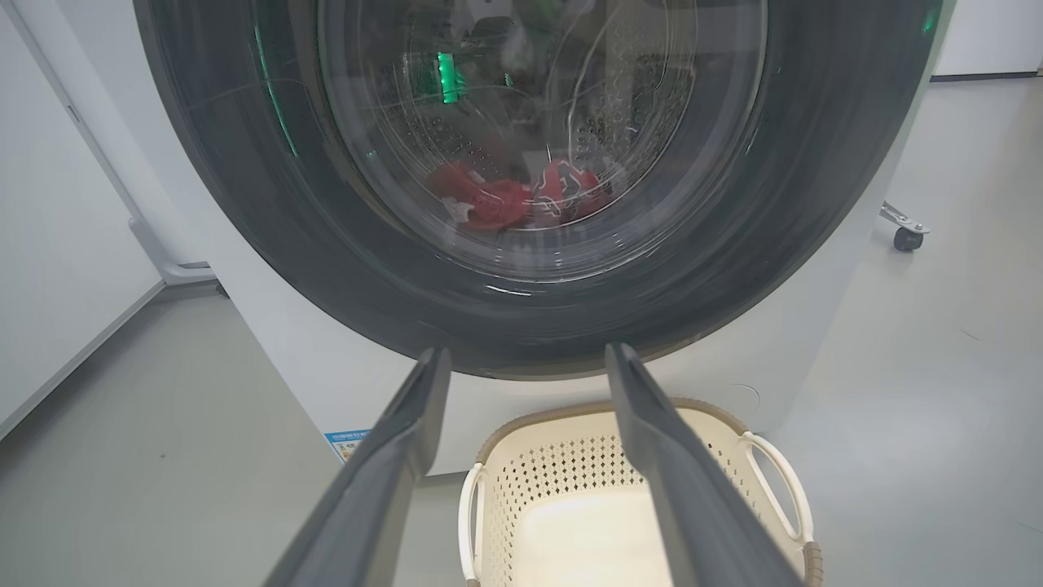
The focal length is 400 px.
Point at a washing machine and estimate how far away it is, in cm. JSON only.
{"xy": [516, 182], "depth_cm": 37.5}
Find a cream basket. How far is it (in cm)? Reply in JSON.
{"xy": [559, 527], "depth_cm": 45.5}
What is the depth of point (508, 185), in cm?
37.6
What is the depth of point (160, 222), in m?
0.911
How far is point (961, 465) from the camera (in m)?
0.457
